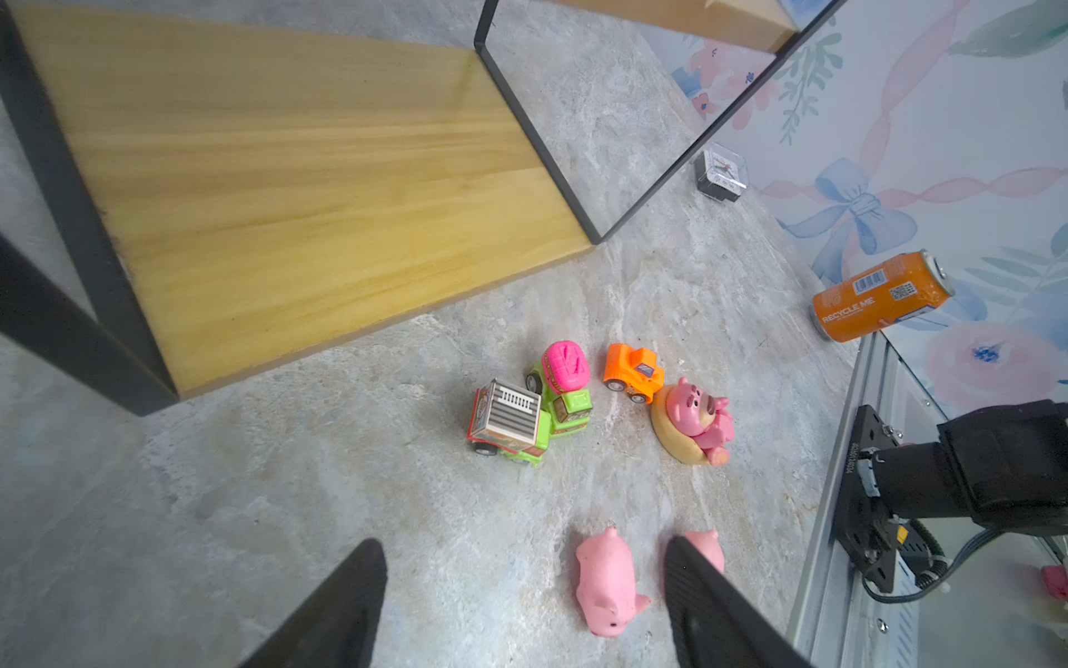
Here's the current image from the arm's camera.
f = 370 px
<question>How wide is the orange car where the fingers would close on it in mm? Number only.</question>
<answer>45</answer>
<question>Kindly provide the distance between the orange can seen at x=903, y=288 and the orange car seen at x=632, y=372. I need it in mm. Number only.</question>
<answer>370</answer>
